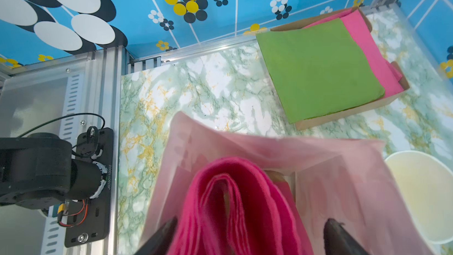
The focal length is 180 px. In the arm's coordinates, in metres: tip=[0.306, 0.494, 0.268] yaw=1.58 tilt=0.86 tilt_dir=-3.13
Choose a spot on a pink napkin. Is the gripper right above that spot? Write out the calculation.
Pink napkin: pixel (388, 74)
Where the gripper would land: (246, 214)
Error right in the image ≈ 0.270 m
Error up in the image ≈ 0.233 m
Image right, in the arm's axes = (cos(yaw), sin(yaw)) = (cos(1.58), sin(1.58)) = (-0.009, 1.000)
Image up, in the arm's axes = (-sin(yaw), cos(yaw)) = (-1.000, -0.009)
Move = error right × image right + error up × image up = 0.270 × (-0.009, 1.000) + 0.233 × (-1.000, -0.009) = (-0.235, 0.268) m
Target = tip + move = (0.306, 0.494) + (-0.235, 0.268) = (0.071, 0.762) m
Length of the move = √((-0.235)² + 0.268²) = 0.356 m
Lined up (within 0.02 m)? 0.356 ≥ 0.02, so no
